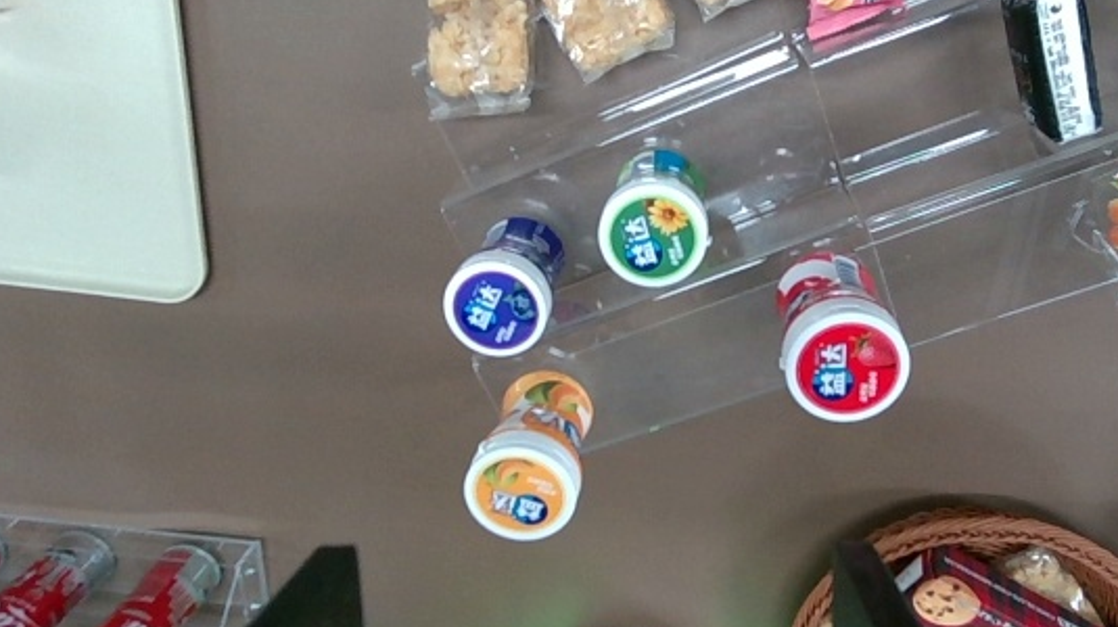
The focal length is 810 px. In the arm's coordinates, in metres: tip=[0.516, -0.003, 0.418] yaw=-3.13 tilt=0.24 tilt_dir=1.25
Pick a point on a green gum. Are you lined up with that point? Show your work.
Green gum: pixel (655, 228)
Where the gripper would land: (678, 198)
Offset right in the picture ≈ -0.012 m
Offset up in the picture ≈ -0.016 m
Picture right, in the arm's axes = (cos(yaw), sin(yaw)) = (cos(-3.13), sin(-3.13)) = (-1.000, -0.012)
Picture up, in the arm's axes = (-sin(yaw), cos(yaw)) = (0.012, -1.000)
Move = offset right × picture right + offset up × picture up = -0.012 × (-1.000, -0.012) + (-0.016) × (0.012, -1.000) = (0.012, 0.016) m
Target = tip + move = (0.516, -0.003) + (0.012, 0.016) = (0.528, 0.013) m
Distance to move = √(0.012² + 0.016²) = 0.02000 m
Lined up (within 0.02 m)? 0.02000 ≥ 0.02, so no
